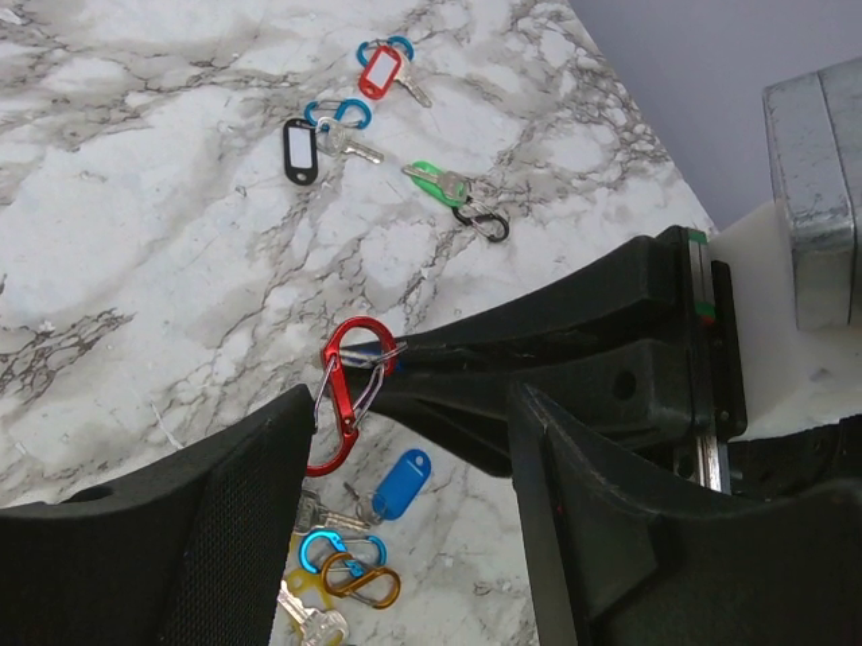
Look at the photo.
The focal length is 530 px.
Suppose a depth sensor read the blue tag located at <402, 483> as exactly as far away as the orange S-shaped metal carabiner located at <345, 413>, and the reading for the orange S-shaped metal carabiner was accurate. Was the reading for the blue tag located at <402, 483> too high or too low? too low
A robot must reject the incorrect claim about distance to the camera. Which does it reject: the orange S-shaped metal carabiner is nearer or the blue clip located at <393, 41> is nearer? the blue clip is nearer
